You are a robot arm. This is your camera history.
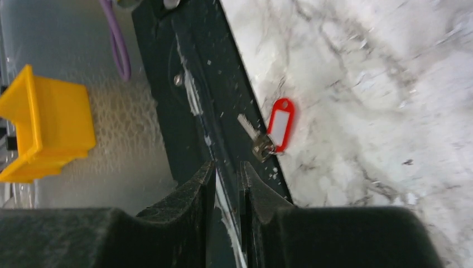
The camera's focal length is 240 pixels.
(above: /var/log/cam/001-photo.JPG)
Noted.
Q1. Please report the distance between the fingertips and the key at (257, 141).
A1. Estimated at 8.1 cm.

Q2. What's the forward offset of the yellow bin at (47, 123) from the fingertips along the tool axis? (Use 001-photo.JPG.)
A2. 13.0 cm or so.

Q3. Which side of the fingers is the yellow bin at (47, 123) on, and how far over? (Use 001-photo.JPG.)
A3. Roughly 23.7 cm left.

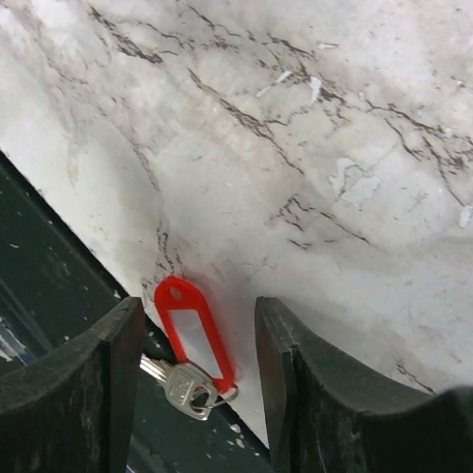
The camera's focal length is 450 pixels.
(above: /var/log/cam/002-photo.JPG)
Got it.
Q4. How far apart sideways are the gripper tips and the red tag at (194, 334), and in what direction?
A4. It's 0.3 cm left.

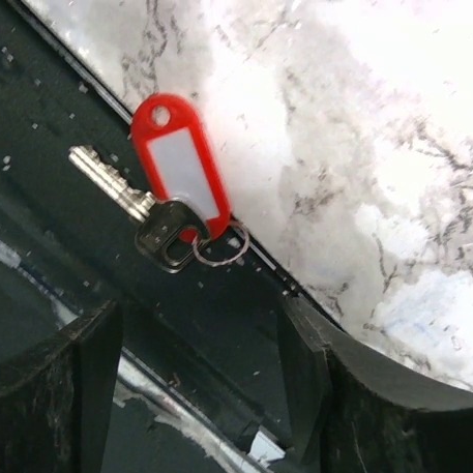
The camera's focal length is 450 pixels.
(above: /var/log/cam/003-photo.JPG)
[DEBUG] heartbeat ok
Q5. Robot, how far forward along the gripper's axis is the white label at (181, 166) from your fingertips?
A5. 2.9 cm or so.

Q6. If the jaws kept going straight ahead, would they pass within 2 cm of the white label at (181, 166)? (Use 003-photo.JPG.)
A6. No.

